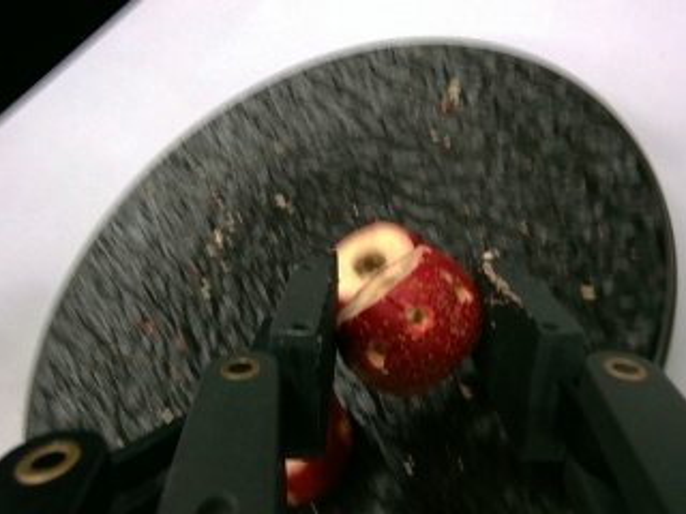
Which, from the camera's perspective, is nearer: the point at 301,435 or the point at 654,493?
the point at 654,493

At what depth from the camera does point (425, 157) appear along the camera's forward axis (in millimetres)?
165

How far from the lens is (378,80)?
19.1 cm

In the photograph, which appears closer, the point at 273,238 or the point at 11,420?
the point at 273,238

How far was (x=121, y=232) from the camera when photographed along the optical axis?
8.01 inches

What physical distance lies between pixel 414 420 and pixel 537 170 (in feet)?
0.27

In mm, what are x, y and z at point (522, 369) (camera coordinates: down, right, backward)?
(18, 29, -73)

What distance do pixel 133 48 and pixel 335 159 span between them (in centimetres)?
30.1

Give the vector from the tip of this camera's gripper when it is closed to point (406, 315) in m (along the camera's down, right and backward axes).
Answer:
(0.004, -0.003, 0.027)

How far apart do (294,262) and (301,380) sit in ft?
0.32

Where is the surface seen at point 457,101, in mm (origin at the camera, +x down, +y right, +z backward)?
(-56, 42, -167)

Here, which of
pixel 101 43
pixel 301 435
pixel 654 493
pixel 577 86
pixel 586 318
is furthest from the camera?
pixel 101 43

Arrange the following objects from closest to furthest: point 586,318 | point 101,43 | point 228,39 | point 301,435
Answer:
point 301,435, point 586,318, point 228,39, point 101,43

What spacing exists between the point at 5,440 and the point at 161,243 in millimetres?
100

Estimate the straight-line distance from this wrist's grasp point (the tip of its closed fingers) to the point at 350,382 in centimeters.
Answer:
3.7

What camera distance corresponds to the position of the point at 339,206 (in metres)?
0.17

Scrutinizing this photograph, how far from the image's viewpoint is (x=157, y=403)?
0.15 m

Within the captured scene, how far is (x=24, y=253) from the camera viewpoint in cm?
27.2

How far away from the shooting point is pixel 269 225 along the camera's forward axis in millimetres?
183

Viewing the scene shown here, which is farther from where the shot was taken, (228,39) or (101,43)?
(101,43)

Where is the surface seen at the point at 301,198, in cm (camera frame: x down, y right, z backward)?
(-2.3, -1.6, -18.3)

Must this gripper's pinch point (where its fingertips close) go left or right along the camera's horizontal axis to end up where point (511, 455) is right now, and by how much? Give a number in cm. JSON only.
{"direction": "right", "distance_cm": 2.1}

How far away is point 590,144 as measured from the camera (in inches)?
5.07

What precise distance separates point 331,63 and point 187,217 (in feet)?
0.30

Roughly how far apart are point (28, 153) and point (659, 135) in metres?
0.40

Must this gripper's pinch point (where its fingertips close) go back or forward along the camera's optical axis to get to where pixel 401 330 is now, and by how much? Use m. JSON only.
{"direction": "back", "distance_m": 0.028}

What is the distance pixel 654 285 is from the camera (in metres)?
0.10
